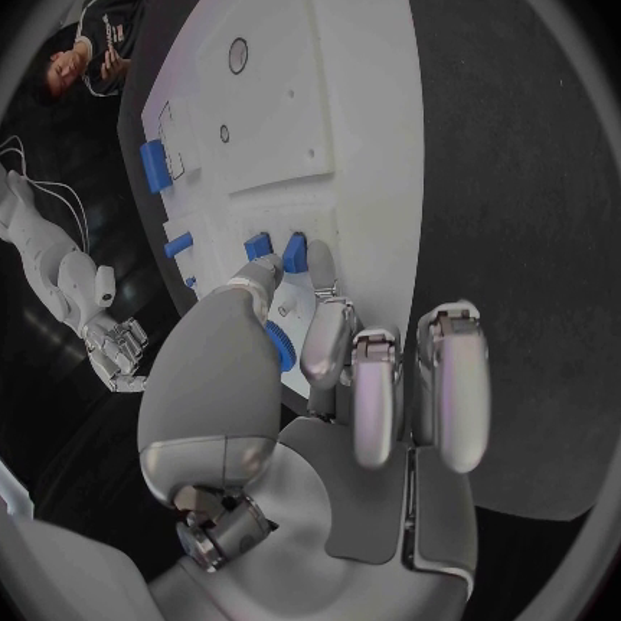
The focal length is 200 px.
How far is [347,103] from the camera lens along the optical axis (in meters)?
0.081

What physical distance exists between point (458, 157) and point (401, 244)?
51 millimetres

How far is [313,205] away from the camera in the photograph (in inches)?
4.60

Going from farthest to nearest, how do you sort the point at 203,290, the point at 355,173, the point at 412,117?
1. the point at 203,290
2. the point at 355,173
3. the point at 412,117

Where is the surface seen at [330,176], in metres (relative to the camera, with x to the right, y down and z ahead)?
(0.013, -0.065, 0.108)

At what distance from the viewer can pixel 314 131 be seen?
0.300ft

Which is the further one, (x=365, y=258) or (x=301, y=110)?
(x=365, y=258)

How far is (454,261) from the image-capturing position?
0.093 metres

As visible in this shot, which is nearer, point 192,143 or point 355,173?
point 355,173

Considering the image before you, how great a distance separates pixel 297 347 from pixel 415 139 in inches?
7.21

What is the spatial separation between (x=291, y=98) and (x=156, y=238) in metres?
0.518

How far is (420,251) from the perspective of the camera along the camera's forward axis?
0.102 m

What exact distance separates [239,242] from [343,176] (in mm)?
111

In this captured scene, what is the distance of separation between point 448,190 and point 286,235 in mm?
107

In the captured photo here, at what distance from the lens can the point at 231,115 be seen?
0.367 ft

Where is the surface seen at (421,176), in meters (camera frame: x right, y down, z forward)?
(0.058, -0.055, 0.083)

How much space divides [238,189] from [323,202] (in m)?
0.076

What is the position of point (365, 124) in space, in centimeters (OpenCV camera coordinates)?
(3.0, -7.8, 8.3)

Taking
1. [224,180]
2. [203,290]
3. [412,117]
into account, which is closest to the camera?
[412,117]

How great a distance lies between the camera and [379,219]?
10.6 centimetres

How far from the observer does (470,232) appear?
0.266 feet

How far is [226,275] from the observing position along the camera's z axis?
0.753ft
